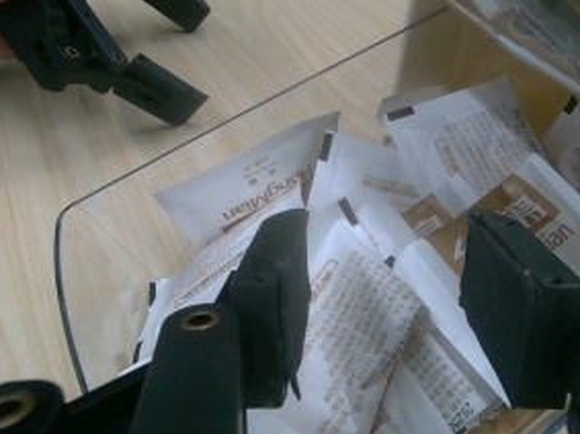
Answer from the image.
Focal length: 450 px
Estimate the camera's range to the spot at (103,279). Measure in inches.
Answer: The depth is 7.3in.
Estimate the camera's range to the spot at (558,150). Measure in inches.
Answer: The depth is 5.7in.
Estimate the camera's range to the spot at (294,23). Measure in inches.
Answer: The depth is 12.3in.
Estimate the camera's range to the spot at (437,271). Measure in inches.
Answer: The depth is 4.8in.
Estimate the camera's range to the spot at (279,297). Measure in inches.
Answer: The depth is 2.8in.
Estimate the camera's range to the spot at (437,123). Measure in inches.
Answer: The depth is 6.1in.
